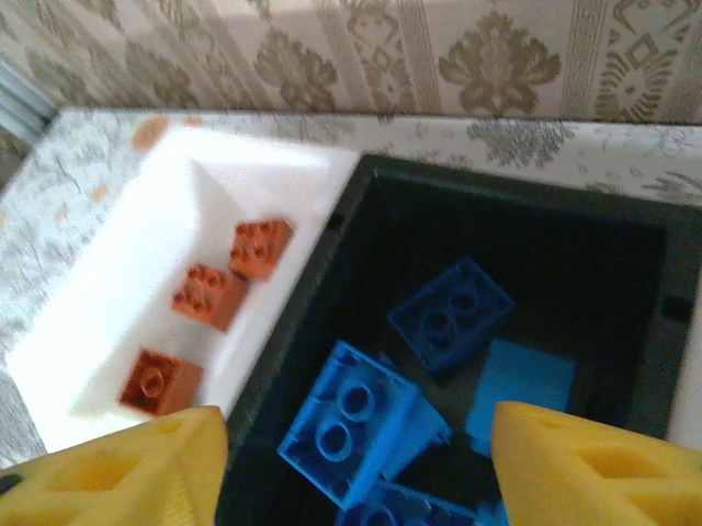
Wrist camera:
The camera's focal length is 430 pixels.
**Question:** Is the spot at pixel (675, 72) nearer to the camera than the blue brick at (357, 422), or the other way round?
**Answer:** The blue brick at (357, 422)

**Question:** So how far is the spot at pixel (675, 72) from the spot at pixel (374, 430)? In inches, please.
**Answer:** 9.0 inches

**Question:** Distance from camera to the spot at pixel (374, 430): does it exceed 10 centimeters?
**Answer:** Yes

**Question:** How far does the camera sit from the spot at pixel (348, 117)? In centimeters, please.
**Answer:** 30.4 centimeters

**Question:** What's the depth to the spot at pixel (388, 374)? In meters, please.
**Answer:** 0.155 meters

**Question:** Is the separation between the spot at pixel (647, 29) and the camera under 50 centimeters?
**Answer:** Yes

